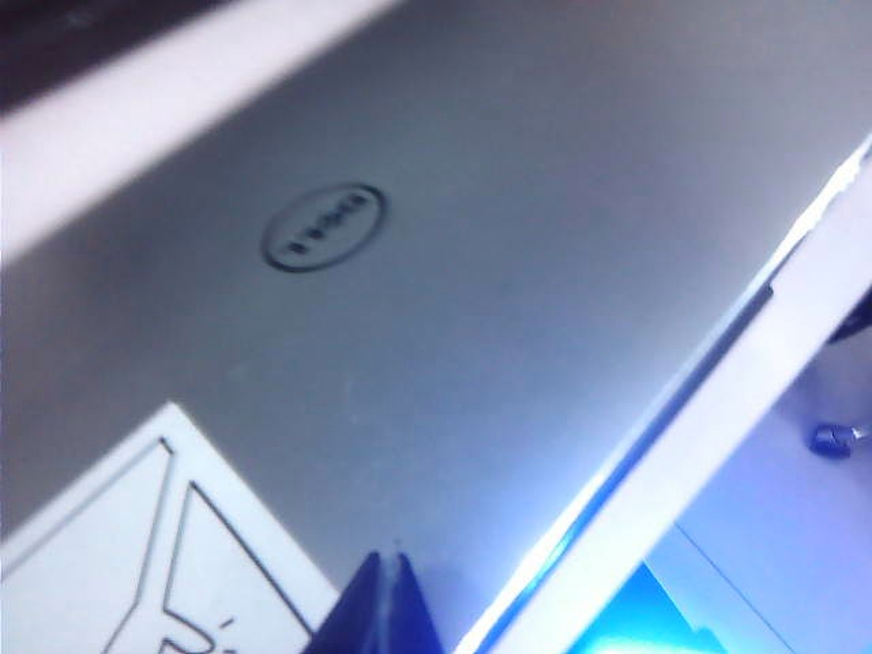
Operator: wrist camera: gripper needs up or down to point at the round Dell emblem at pixel (331, 221)?
Robot: Move the hand up.
Operator: Along the gripper's pointing direction, would the laptop at pixel (418, 285) lie beyond a 0.2m advance? Answer yes or no.
Robot: No.
Operator: Is the round Dell emblem at pixel (331, 221) on the gripper's right or left side?
Robot: left
Operator: Would a 0.06m advance of the TCP along its approach vector fall short of the round Dell emblem at pixel (331, 221)? Answer yes or no.
Robot: Yes.
